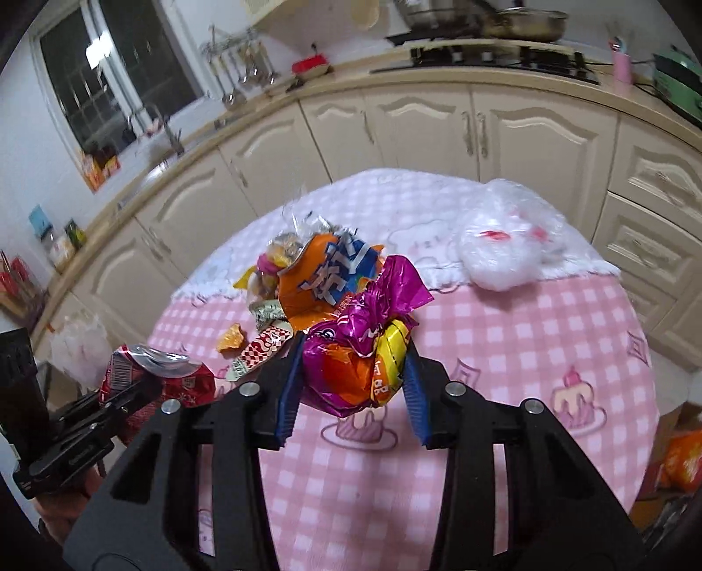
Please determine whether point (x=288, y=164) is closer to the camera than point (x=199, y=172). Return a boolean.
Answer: False
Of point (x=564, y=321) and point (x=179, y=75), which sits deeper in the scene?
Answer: point (x=179, y=75)
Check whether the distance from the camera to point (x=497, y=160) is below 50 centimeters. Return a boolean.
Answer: False
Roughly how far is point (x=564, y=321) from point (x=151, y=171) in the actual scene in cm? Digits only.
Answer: 170
